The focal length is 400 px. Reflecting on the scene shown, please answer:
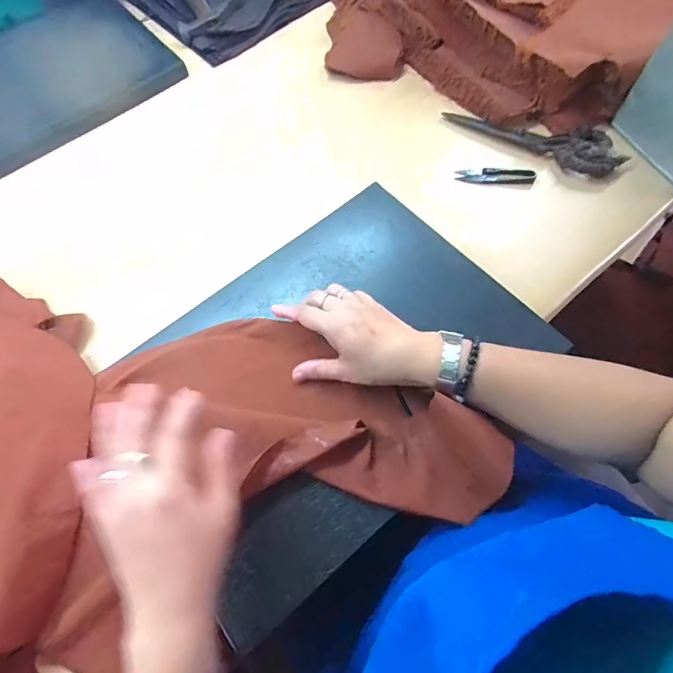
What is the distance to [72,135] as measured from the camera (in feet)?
1.965

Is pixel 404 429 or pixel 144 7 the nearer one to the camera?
pixel 404 429

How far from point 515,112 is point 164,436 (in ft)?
1.876

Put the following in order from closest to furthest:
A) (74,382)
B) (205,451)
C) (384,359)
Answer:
1. (205,451)
2. (384,359)
3. (74,382)

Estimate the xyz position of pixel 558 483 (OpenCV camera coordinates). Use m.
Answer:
(0.187, 0.123, 0.339)

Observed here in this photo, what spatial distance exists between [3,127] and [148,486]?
2.018 ft

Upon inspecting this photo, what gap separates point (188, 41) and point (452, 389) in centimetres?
69.7

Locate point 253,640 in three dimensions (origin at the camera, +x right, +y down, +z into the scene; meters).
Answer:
(-0.066, 0.243, 0.323)

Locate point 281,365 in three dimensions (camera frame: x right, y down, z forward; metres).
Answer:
(-0.057, 0.030, 0.417)

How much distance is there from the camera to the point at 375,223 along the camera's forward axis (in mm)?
481

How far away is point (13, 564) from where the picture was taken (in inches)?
12.64

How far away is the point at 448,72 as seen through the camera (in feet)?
1.871

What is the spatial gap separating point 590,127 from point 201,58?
590 millimetres

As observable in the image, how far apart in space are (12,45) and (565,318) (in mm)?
1068

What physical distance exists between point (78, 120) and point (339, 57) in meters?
0.402

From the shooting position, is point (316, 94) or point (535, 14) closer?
point (535, 14)

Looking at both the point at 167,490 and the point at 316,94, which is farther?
the point at 316,94

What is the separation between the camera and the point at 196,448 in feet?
0.976

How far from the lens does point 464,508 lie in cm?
35.0

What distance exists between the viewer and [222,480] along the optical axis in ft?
0.979

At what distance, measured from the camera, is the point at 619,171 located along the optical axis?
0.505m

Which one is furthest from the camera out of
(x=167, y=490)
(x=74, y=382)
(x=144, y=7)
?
(x=144, y=7)

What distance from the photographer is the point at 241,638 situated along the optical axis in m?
0.326
